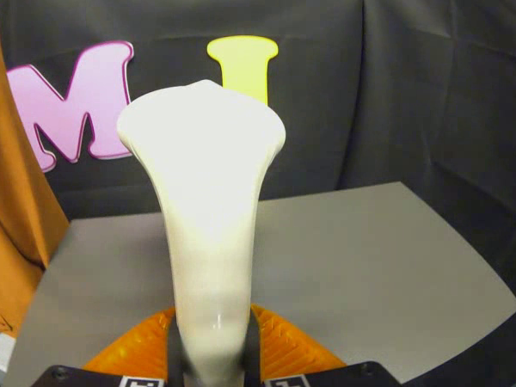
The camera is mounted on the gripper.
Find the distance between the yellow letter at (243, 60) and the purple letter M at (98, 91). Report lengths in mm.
Roughly 335 mm
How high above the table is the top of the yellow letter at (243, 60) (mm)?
Roughly 242 mm
